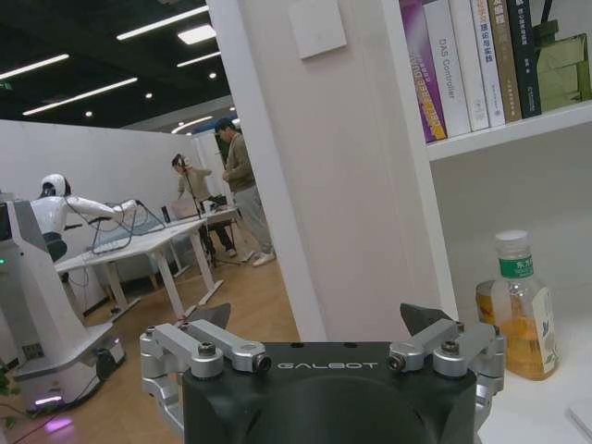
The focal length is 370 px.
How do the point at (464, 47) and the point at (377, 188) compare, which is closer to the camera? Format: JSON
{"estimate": "point at (464, 47)"}

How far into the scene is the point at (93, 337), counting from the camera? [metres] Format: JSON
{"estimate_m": 2.33}

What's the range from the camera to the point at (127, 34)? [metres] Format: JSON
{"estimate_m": 5.08}

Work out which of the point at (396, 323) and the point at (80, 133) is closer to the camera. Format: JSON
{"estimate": "point at (396, 323)"}

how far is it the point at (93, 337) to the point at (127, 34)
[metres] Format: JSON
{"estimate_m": 4.53}

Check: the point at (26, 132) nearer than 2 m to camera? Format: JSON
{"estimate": false}

